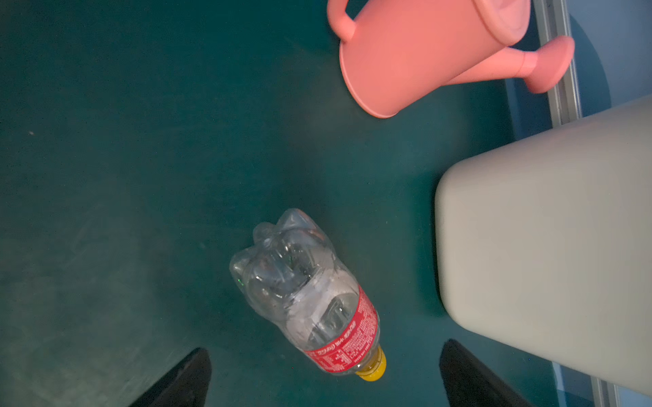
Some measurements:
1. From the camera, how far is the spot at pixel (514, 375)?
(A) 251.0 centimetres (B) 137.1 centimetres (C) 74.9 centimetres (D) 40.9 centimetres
(D) 40.9 centimetres
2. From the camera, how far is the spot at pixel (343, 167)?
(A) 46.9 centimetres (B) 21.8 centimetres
(B) 21.8 centimetres
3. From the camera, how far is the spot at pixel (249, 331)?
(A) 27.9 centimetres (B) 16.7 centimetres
(B) 16.7 centimetres
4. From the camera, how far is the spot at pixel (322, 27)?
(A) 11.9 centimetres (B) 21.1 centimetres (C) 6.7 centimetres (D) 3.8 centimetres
(B) 21.1 centimetres
